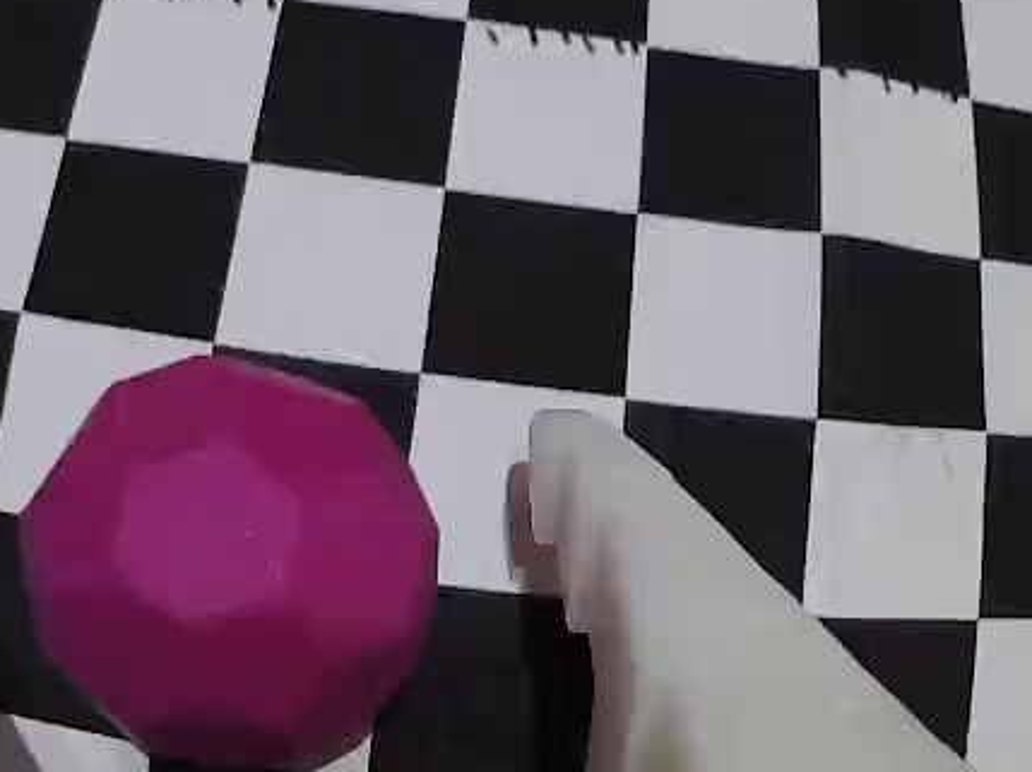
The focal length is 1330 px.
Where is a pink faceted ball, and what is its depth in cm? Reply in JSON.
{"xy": [234, 539], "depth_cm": 8.9}
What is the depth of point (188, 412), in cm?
9.5
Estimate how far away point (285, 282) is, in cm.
13.0
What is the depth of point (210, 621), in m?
0.088
